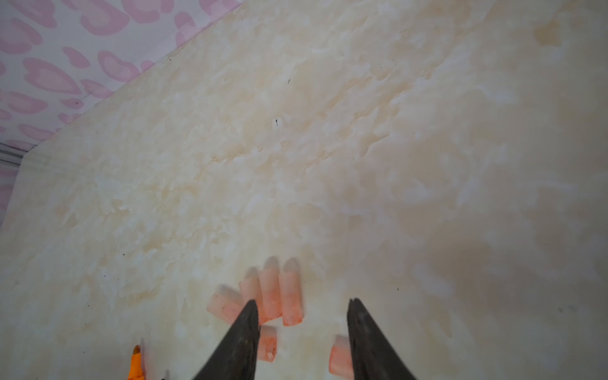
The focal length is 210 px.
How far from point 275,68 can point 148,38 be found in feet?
0.917

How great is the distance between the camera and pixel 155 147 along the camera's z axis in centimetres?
30.6

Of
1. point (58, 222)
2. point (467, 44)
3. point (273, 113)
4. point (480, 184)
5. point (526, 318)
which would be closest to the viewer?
point (526, 318)

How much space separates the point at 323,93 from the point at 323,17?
9.9 centimetres

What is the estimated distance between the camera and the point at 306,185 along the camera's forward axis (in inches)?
7.83

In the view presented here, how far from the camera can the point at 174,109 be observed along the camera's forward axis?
31.2 centimetres

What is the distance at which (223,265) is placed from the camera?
0.690 ft

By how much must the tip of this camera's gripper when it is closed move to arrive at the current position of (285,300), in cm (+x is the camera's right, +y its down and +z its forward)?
(-1.2, 2.9, 7.2)

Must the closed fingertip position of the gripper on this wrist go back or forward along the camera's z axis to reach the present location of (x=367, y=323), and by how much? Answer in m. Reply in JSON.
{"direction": "back", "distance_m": 0.018}

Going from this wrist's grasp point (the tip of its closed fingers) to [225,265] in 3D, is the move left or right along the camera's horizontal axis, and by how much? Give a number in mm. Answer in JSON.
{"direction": "left", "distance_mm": 74}

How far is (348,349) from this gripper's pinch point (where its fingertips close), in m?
0.088

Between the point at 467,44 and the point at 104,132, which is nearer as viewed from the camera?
the point at 467,44

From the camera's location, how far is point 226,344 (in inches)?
2.71

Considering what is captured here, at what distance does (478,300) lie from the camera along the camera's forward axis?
133 millimetres

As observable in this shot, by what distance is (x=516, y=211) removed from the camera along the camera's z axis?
0.137 meters

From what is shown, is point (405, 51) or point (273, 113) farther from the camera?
point (273, 113)

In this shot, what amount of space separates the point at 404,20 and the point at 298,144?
15.0 centimetres

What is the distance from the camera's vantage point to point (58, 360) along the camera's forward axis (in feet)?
0.878

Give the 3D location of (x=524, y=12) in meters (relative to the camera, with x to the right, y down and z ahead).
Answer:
(0.173, -0.130, 0.166)

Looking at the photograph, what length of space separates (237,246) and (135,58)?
0.409 metres

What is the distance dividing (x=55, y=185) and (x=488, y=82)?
648 mm

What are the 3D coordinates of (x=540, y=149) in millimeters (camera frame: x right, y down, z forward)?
(157, -26, 141)

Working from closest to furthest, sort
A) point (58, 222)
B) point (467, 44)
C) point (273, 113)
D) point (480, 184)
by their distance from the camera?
1. point (480, 184)
2. point (467, 44)
3. point (273, 113)
4. point (58, 222)

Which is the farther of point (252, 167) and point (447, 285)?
point (252, 167)

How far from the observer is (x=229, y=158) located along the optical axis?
9.64 inches

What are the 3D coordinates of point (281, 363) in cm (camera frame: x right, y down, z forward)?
(-1.6, 12.6, 16.7)
